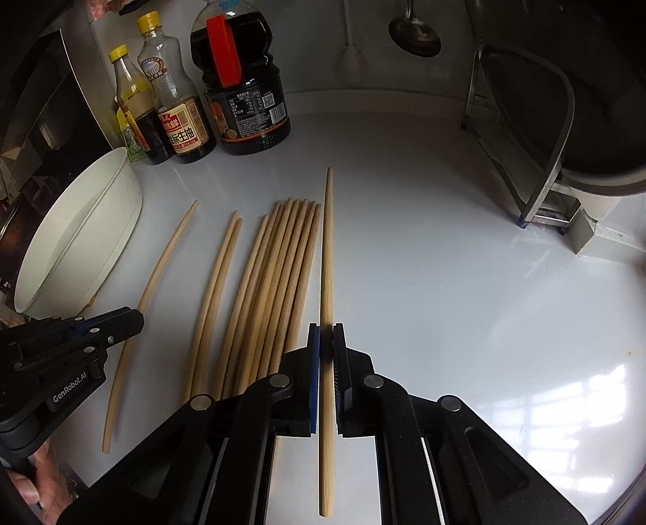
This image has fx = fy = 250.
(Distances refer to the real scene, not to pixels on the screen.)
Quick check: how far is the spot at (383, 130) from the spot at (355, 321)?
11 inches

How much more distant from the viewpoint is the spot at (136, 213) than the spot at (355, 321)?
3 inches

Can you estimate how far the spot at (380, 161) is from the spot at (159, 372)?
12 inches

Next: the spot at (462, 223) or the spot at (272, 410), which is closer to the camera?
The spot at (272, 410)

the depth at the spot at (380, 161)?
10 inches

